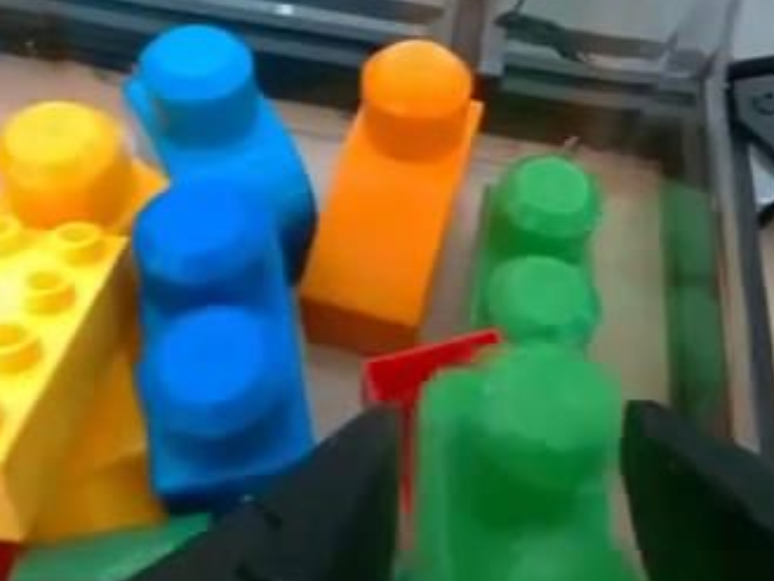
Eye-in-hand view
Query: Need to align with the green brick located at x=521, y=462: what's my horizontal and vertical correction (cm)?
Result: right: 0.2 centimeters, down: 0.6 centimeters
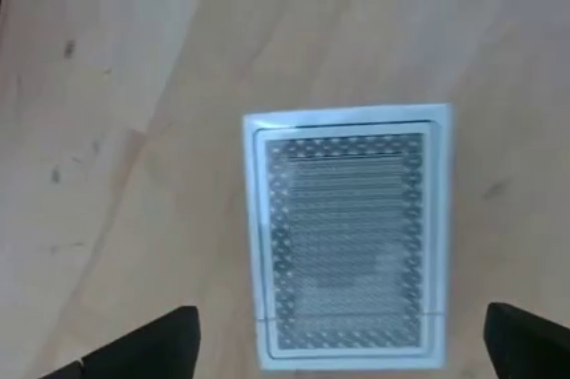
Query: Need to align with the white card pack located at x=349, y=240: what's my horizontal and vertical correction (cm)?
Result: right: 0.7 centimeters, up: 0.6 centimeters
